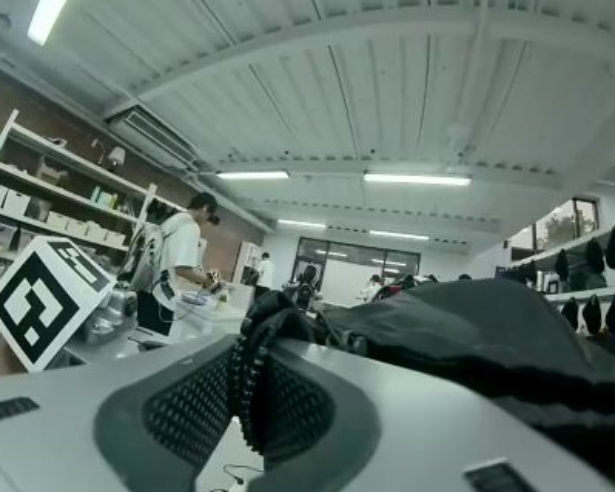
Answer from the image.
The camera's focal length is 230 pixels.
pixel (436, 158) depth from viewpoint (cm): 270.4
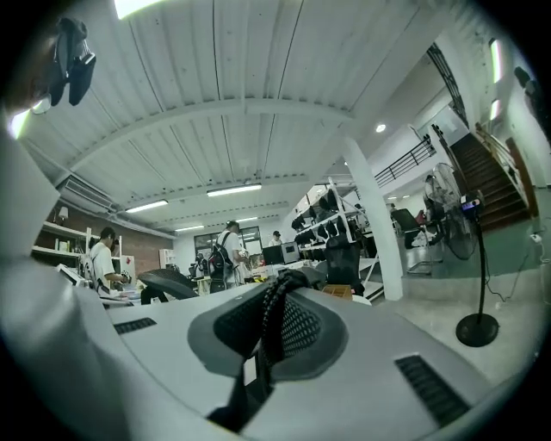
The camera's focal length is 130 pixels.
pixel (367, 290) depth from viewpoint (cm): 166.2
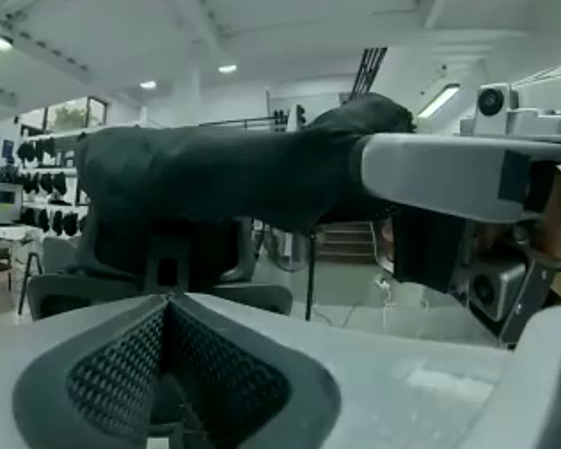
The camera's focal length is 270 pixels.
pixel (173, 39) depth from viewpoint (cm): 228.9
